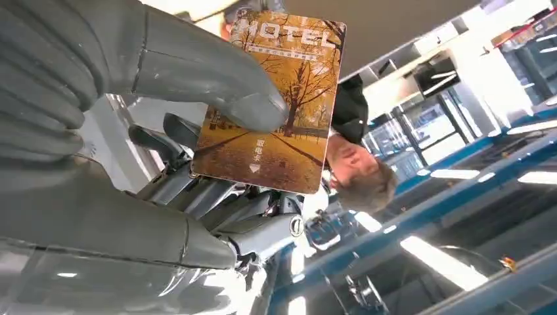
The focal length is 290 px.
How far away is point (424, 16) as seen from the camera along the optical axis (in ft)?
1.27

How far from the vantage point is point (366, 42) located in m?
0.40

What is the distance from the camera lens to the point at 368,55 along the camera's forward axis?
0.39 m

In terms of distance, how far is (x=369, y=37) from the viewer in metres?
0.40

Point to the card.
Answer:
(306, 106)

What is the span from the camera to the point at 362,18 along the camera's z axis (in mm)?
404
